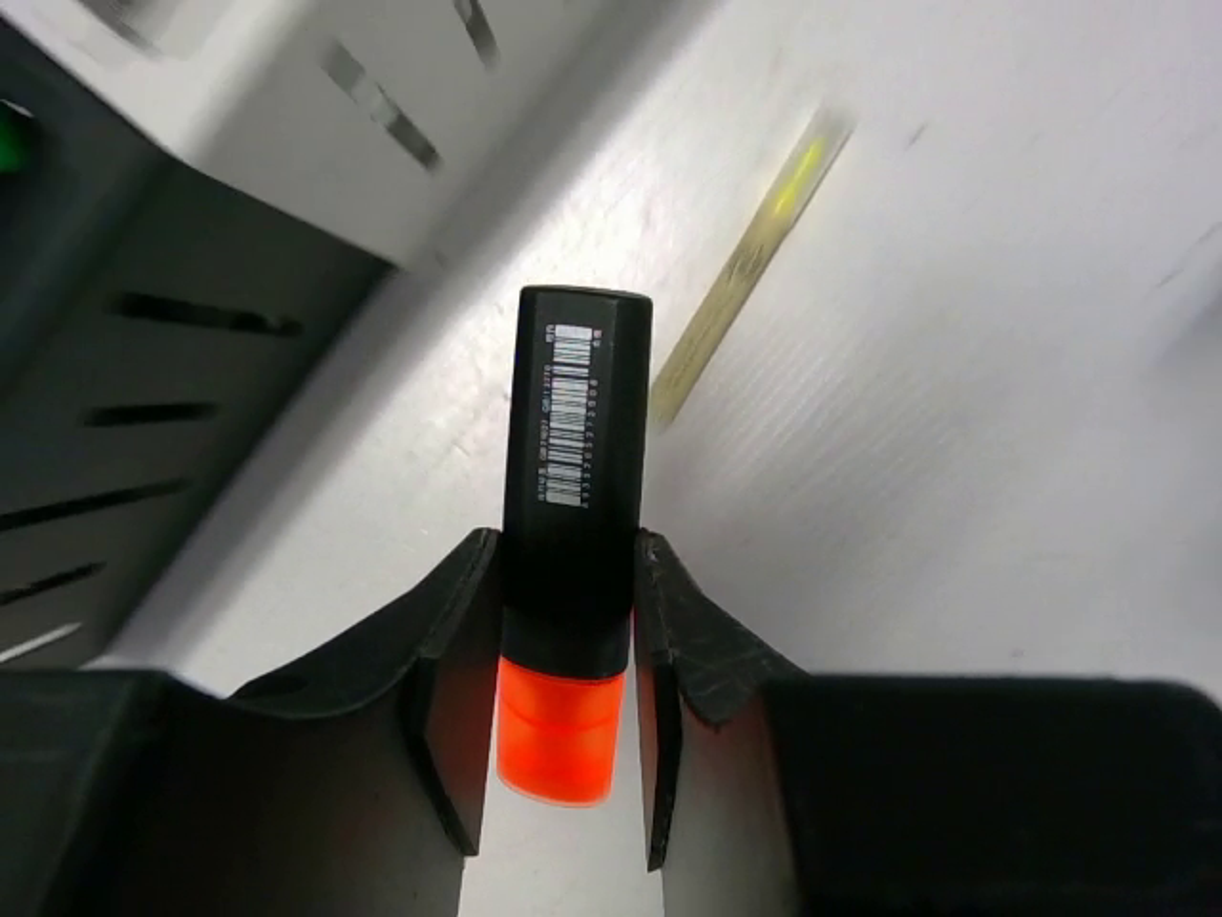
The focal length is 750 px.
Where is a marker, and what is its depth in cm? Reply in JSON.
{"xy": [579, 405], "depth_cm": 13.3}
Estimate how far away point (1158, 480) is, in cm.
24.5
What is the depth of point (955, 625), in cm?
25.5
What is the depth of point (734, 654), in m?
0.085
